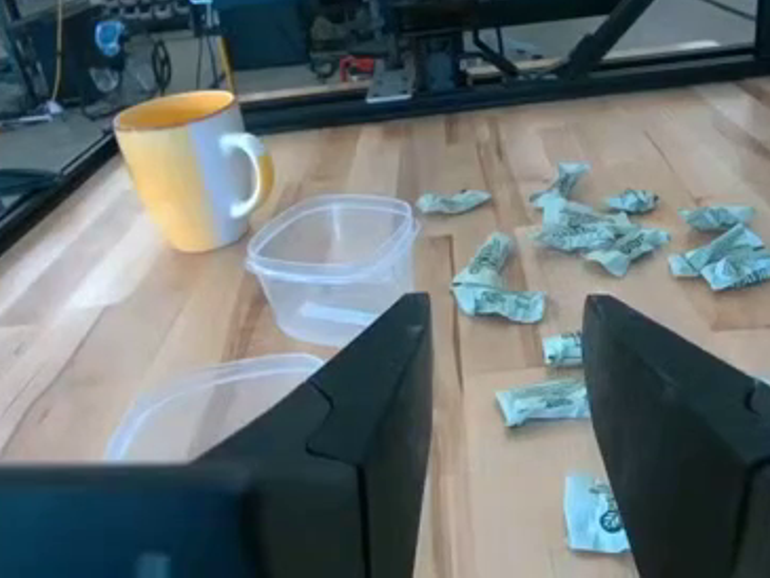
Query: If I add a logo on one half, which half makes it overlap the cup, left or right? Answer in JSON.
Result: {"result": "left"}
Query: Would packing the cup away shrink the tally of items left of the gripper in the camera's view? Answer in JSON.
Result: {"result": "yes"}
